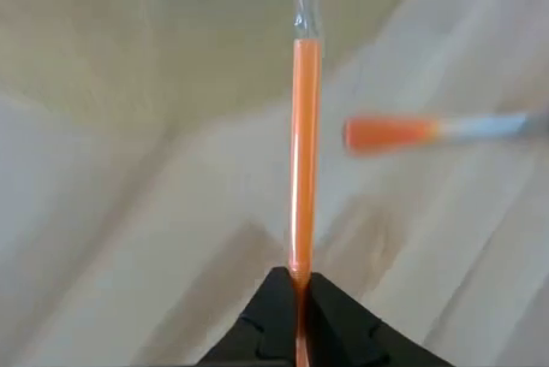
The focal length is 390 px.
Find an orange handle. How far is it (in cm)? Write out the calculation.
Pixel: (377, 134)
Edges: (391, 117), (391, 149)
Size in the image = 149 - 117 = 32 px
True size ≈ 1.9 cm
Depth = focal length · true size / size in the image = 390 · 1.9 / 32 = 23.2 cm
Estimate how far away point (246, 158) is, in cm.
21.5
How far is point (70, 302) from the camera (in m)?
0.198
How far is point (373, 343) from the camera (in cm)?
6.6
